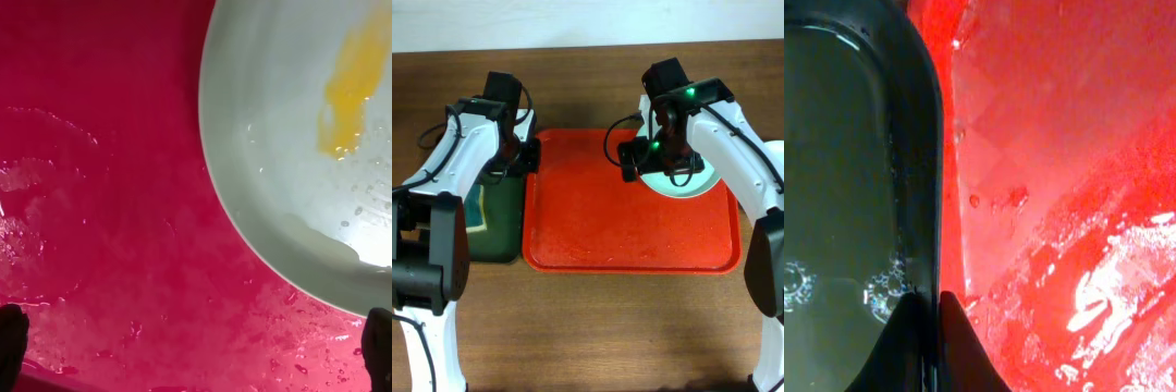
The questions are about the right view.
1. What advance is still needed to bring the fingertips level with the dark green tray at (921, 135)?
2.4 cm
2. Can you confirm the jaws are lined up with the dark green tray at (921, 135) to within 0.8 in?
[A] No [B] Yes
[A] No
